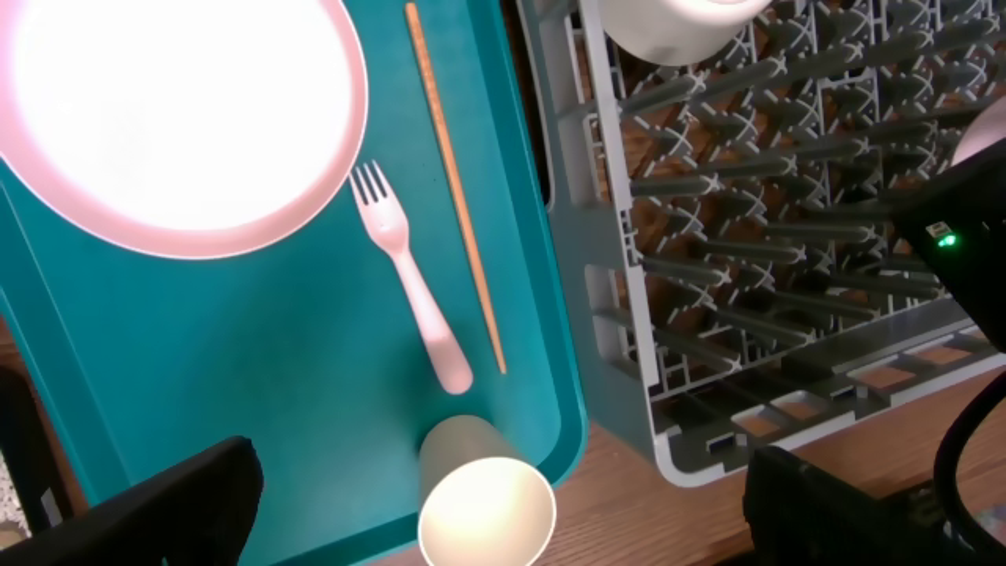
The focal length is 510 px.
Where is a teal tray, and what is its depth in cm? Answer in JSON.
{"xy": [257, 345], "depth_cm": 30.9}
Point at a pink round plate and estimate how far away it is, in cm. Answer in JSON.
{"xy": [183, 102], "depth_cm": 27.7}
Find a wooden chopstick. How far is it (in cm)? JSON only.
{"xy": [488, 301], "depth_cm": 34.1}
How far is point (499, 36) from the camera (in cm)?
30.6
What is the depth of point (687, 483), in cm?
28.7
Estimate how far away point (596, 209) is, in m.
0.274
